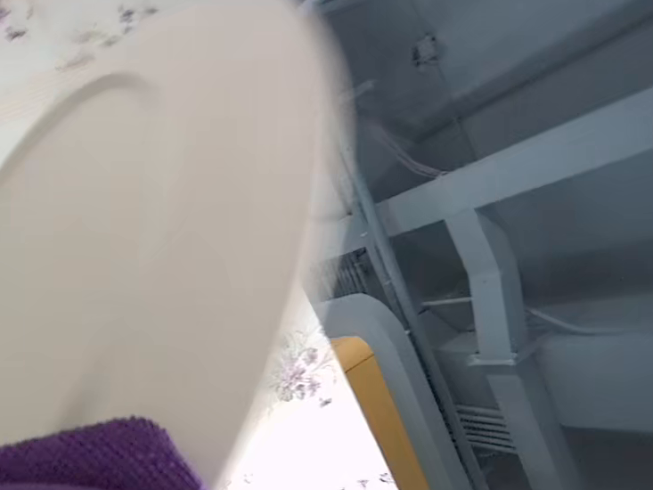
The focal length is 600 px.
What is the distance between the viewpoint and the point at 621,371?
237.1 cm

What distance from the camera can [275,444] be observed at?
80.0 centimetres

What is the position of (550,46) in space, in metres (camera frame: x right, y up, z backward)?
(0.831, 0.708, -2.770)

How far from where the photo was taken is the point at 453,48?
10.183ft

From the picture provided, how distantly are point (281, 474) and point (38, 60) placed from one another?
0.594 m

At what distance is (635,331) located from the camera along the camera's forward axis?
231.5 centimetres

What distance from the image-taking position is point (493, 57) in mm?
2966

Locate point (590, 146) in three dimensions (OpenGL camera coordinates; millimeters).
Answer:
(778, 265, -2164)

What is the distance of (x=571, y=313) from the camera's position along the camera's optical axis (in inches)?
107.27

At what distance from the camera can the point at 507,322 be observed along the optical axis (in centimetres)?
258.3

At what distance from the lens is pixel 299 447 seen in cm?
81.9

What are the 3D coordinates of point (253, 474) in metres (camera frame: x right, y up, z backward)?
(-0.098, -0.288, -0.774)

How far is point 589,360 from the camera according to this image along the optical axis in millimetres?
2458
